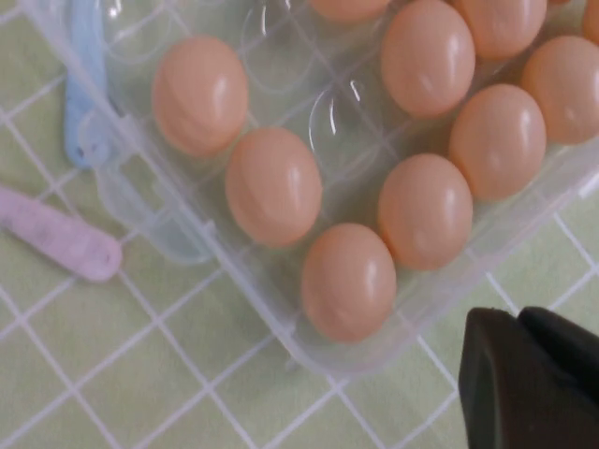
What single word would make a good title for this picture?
Eggs
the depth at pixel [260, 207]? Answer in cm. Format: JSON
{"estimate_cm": 24.9}
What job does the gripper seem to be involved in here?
Handling eggs in a container
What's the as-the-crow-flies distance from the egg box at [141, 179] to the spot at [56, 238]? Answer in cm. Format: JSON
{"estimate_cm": 4.9}
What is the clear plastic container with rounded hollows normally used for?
It is used to store eggs and keep them from rolling around or breaking.
